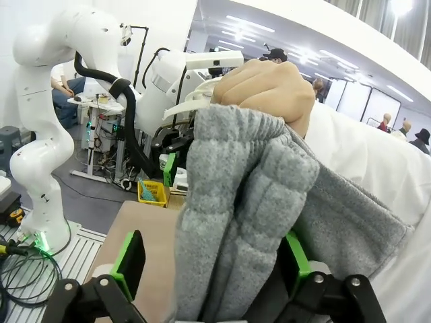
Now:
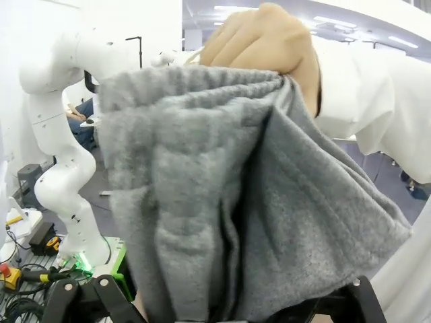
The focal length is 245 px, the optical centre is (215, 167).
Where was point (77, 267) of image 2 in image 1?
[36, 245]
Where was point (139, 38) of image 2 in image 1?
[146, 29]
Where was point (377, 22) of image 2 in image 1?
[380, 69]
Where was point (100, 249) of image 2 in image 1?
[60, 233]
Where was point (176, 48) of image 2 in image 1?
[179, 46]
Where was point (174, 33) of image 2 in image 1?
[180, 31]
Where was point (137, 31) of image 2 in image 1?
[145, 20]
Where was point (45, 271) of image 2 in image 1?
[4, 242]
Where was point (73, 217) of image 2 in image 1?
[43, 196]
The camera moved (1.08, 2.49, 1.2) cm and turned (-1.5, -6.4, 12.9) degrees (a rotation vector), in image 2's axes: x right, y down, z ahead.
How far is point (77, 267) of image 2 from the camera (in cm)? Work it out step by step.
In image 1: (36, 245)
Lens distortion: too large to triangulate
Depth ≈ 68.0 cm
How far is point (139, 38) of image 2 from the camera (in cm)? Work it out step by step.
In image 1: (146, 29)
Lens distortion: too large to triangulate
Depth ≈ 211.8 cm
